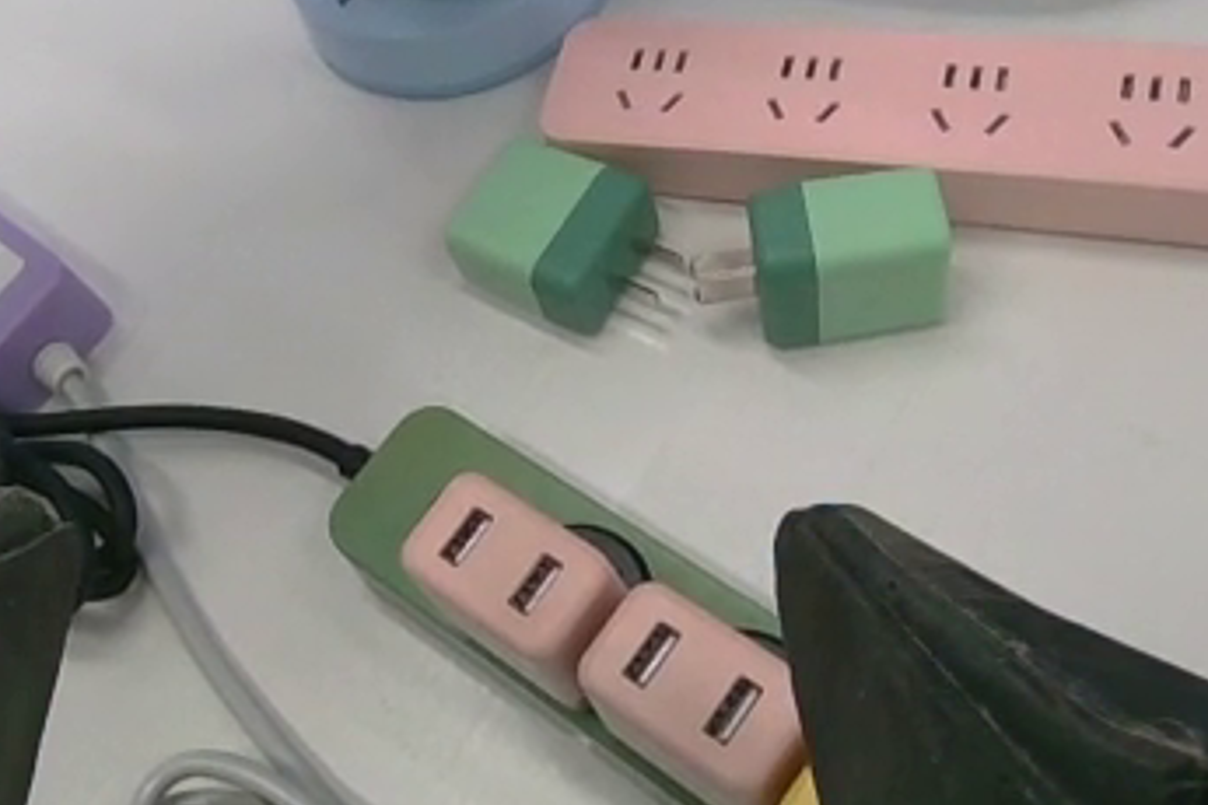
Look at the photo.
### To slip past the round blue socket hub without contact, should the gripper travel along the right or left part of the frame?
Right

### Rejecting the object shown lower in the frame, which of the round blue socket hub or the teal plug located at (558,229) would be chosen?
The round blue socket hub

